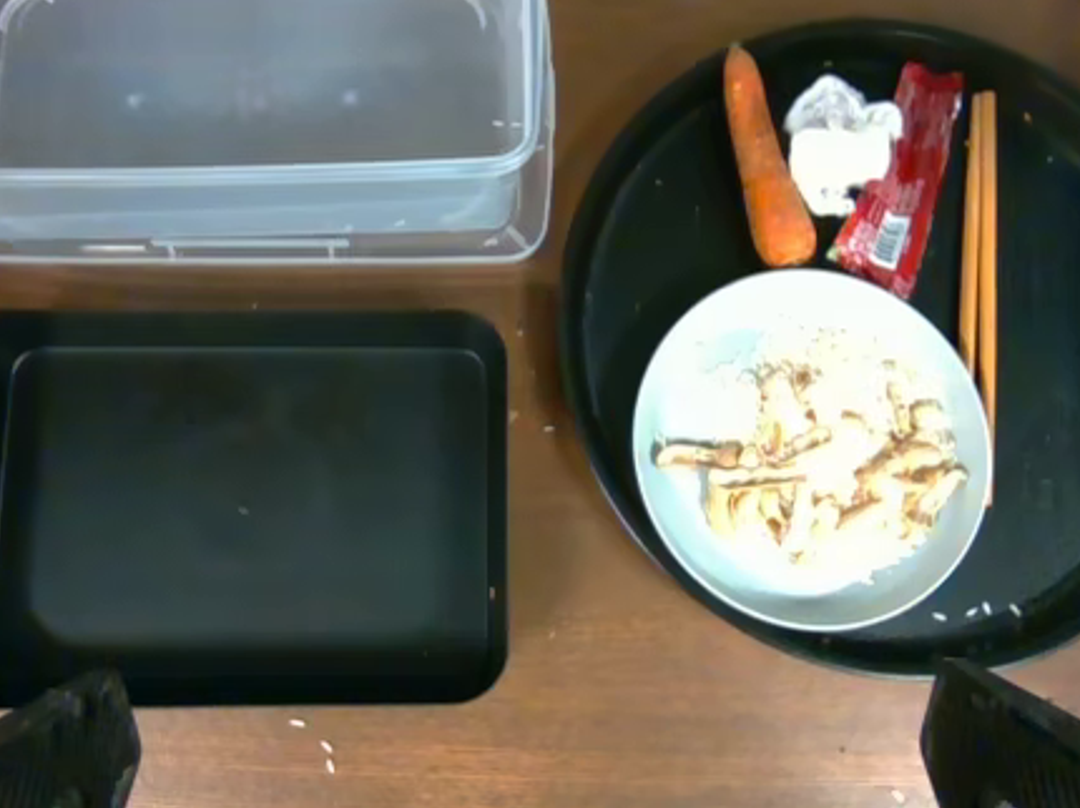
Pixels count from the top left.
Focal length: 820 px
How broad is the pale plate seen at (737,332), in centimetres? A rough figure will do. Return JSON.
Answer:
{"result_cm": 19}
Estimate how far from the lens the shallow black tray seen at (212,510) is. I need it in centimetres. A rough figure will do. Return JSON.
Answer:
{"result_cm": 42}
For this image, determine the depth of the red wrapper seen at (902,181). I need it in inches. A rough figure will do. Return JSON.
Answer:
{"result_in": 18}
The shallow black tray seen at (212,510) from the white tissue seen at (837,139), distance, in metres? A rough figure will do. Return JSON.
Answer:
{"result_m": 0.38}
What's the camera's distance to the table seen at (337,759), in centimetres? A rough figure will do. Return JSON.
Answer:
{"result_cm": 40}
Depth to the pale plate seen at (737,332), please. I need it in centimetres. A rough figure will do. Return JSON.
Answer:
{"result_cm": 43}
